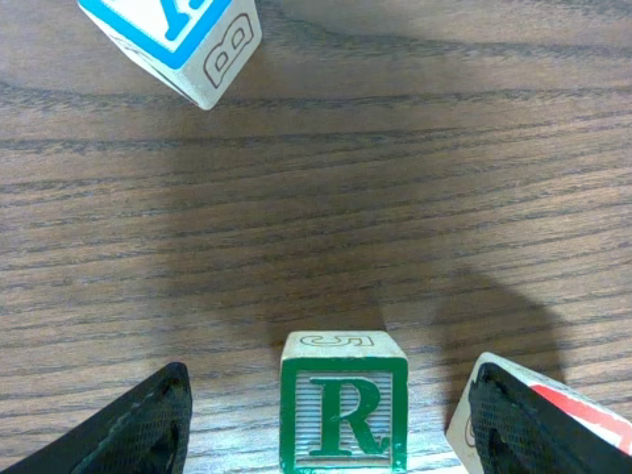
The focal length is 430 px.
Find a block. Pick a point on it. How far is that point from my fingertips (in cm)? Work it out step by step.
Where the fingertips would meet: pixel (323, 388), depth ≈ 9.5 cm
Block: pixel (344, 366), depth ≈ 9.8 cm
Ahead = object depth − fingertip depth = 9.8 − 9.5 = 0.3 cm
Right of the fingertips ≈ 0.5 cm
Down from the fingertips ≈ -0.4 cm
Total distance = √(ahead² + right² + down²) = √(0.3² + 0.5² + (-0.4)²) = 0.7 cm
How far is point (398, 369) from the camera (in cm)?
9.8
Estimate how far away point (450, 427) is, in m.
0.129
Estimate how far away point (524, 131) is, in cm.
13.3
